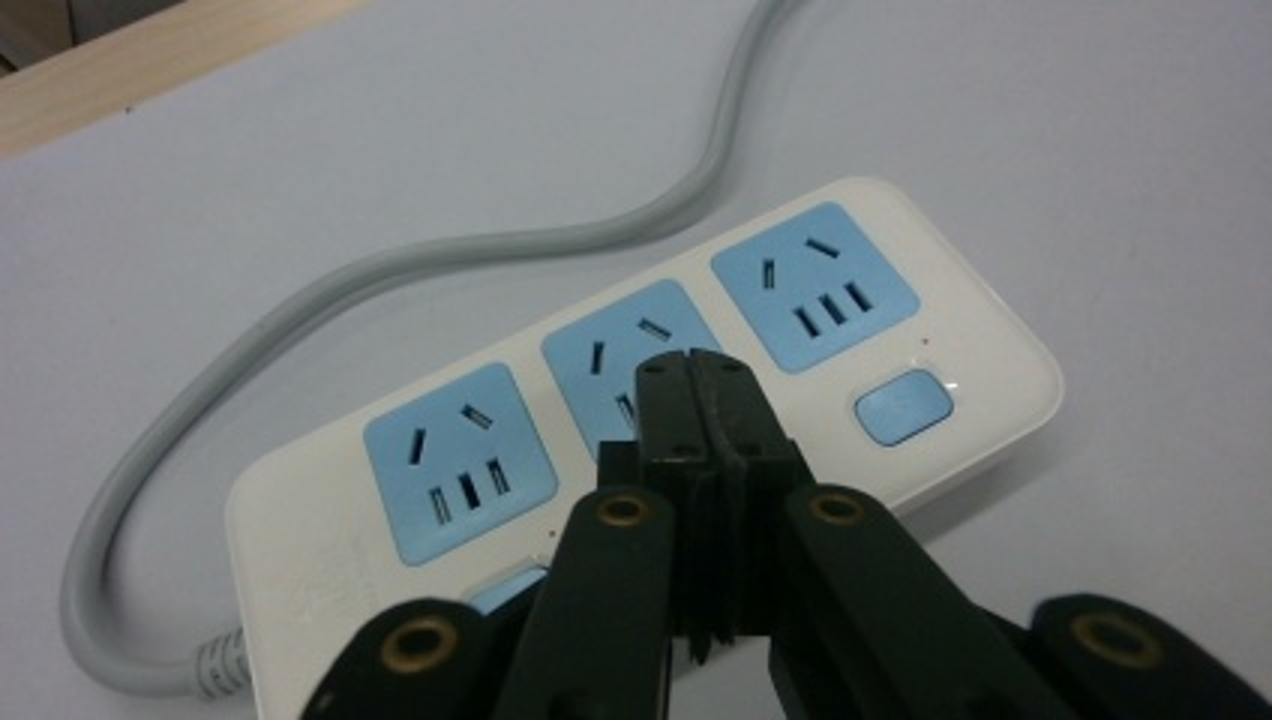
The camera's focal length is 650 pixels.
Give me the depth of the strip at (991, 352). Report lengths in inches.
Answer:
5 in.
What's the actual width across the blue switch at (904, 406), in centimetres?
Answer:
1 cm.
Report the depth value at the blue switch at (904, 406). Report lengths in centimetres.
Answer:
13 cm.
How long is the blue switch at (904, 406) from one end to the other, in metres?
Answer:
0.02 m.
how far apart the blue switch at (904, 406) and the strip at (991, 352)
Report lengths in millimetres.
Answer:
22 mm.
